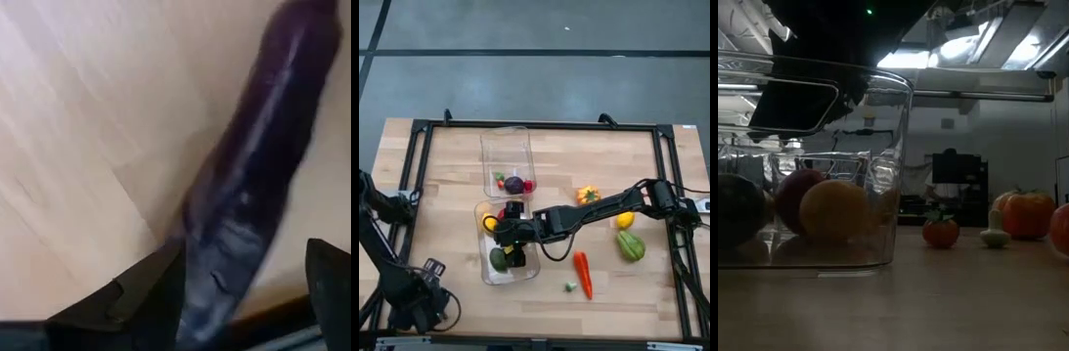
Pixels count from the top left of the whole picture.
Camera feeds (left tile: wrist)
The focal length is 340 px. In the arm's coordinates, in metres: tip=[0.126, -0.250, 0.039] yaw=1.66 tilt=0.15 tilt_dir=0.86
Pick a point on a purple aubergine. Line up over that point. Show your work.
Purple aubergine: pixel (268, 147)
Spot straight below the gripper: (240, 221)
Offset right in the picture ≈ 0.009 m
Offset up in the picture ≈ 0.027 m
Picture right, in the arm's axes = (cos(yaw), sin(yaw)) = (cos(1.66), sin(1.66)) = (-0.089, 0.996)
Picture up, in the arm's axes = (-sin(yaw), cos(yaw)) = (-0.996, -0.089)
Move = offset right * picture right + offset up * picture up = 0.009 * (-0.089, 0.996) + 0.027 * (-0.996, -0.089) = (-0.028, 0.007) m
Target = tip + move = (0.126, -0.250) + (-0.028, 0.007) = (0.098, -0.243) m
Length of the move = sqrt((-0.028)^2 + 0.007^2) = 0.029 m
Lined up before moving (within 0.02 m)? 0.029 >= 0.02, so no
